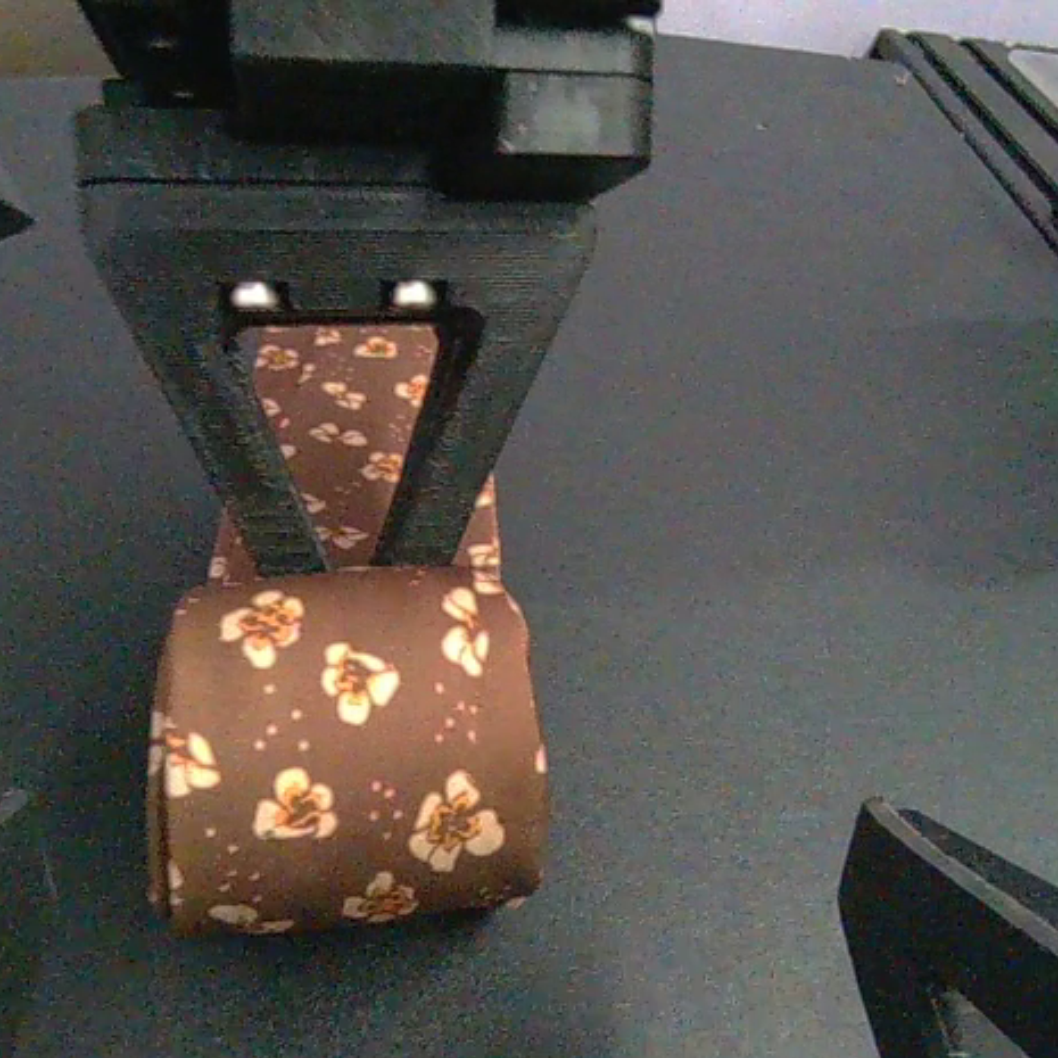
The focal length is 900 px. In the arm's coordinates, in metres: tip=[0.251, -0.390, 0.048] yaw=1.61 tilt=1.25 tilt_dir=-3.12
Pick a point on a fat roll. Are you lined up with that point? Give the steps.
Fat roll: pixel (349, 765)
Going straight down, the gripper lands at: (427, 1008)
Gap right in the picture ≈ -0.012 m
Gap up in the picture ≈ 0.012 m
Picture right, in the arm's axes = (cos(yaw), sin(yaw)) = (cos(1.61), sin(1.61)) = (-0.039, 0.999)
Picture up, in the arm's axes = (-sin(yaw), cos(yaw)) = (-0.999, -0.039)
Move = gap right · picture right + gap up · picture up = -0.012 · (-0.039, 0.999) + 0.012 · (-0.999, -0.039) = (-0.012, -0.012) m
Goal = tip + move = (0.251, -0.390) + (-0.012, -0.012) = (0.239, -0.402) m
Length of the move = √((-0.012)² + (-0.012)²) = 0.017 m
Lined up (within 0.02 m)? 0.017 < 0.02, so yes
